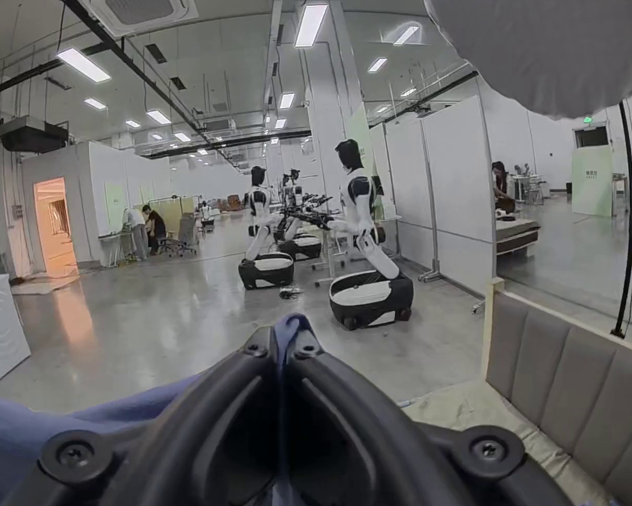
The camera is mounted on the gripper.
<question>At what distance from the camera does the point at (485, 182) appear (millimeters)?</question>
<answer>The camera is 2197 mm from the point at (485, 182).</answer>
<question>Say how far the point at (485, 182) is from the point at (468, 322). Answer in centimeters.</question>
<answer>Just about 116.6 cm.</answer>
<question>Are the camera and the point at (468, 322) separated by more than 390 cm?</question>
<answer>no</answer>
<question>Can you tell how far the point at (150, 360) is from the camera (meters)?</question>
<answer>Around 2.199 m.</answer>
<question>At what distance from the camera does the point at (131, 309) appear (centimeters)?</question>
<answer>342.0 cm from the camera.</answer>
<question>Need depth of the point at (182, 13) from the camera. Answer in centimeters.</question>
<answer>Roughly 216.6 cm from the viewpoint.</answer>
